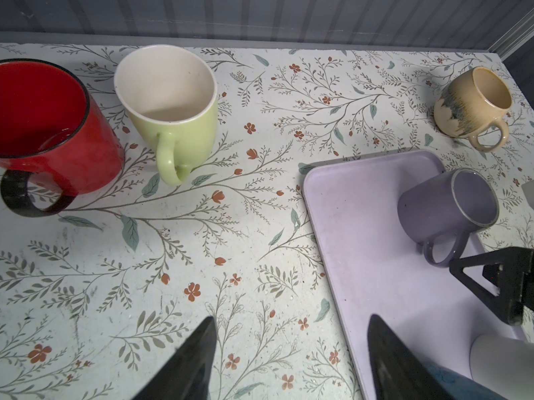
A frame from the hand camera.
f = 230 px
In the camera's picture, would you move the gripper up or down to point at the green mug seen at (185, 138)?
a) up
b) down
Answer: a)
In the camera's picture, would you move the gripper up or down to point at the red mug seen at (85, 148)?
a) down
b) up
Answer: b)
In the camera's picture, would you move the gripper up or down to point at the tan mug seen at (457, 111)?
a) down
b) up
Answer: b)
Along the gripper's forward direction, how far do the fingertips have left to the red mug seen at (85, 148)?
a) 7.5 centimeters
b) 4.3 centimeters
c) 13.3 centimeters
d) 23.5 centimeters
Answer: c)
How far is it from the fingertips to the floral cloth seen at (179, 259)?
a) 19.9 centimeters
b) 9.9 centimeters
c) 14.1 centimeters
Answer: a)
How far do I shift left or right to line up with the tan mug seen at (457, 111)?
a) left 28.6 centimeters
b) right 28.6 centimeters
Answer: b)
